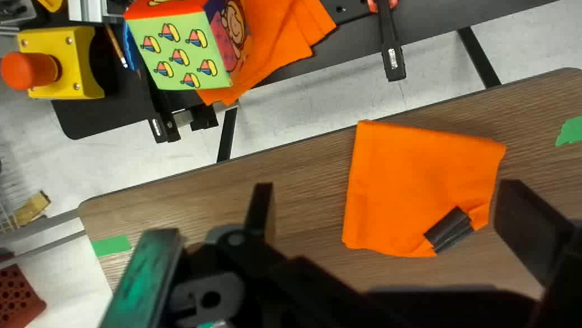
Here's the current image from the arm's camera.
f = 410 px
**Distance from the table seen at column 302, row 196 to the spot at column 356, row 165 (cm)?**
8.2 centimeters.

**What's the as-the-crow-flies distance from the spot at column 176, row 169 to the spot at column 471, row 261 (cm)?**
104.0 centimeters.

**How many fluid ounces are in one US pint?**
There are 16 US fluid ounces in one US pint.

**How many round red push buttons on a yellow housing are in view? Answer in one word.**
One

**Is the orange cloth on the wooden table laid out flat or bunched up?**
Laid out mostly flat

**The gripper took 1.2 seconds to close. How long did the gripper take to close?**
The gripper took 1.2 seconds to close.

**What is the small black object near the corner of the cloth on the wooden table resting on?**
It is resting on the orange cloth.

